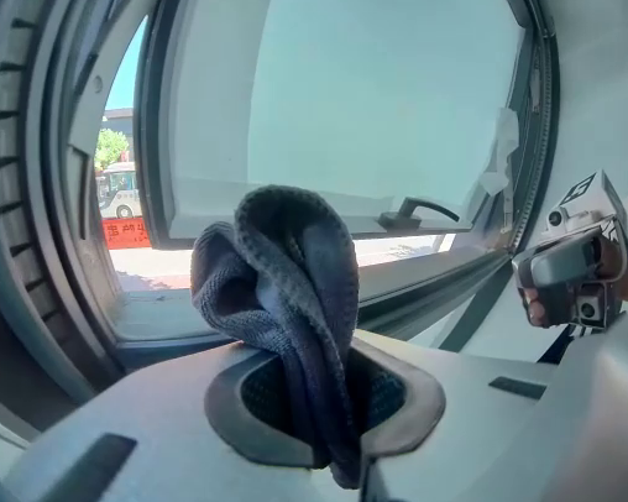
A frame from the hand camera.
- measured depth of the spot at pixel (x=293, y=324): 0.07 meters
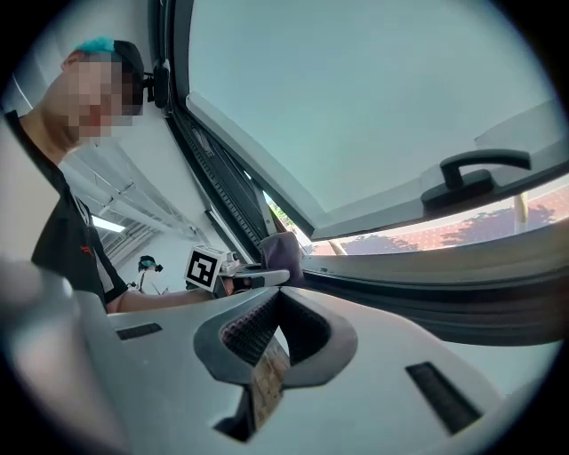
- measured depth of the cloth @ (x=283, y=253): 0.28 meters
